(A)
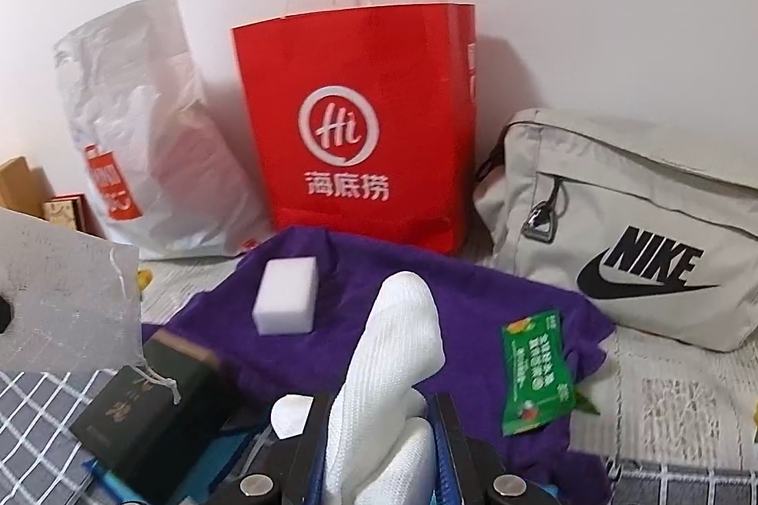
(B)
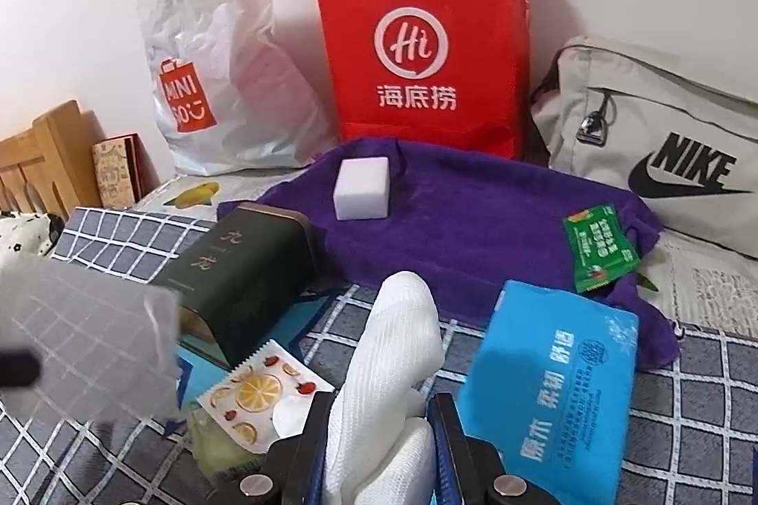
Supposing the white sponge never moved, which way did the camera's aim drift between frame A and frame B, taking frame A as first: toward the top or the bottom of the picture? the bottom
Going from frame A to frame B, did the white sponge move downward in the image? no
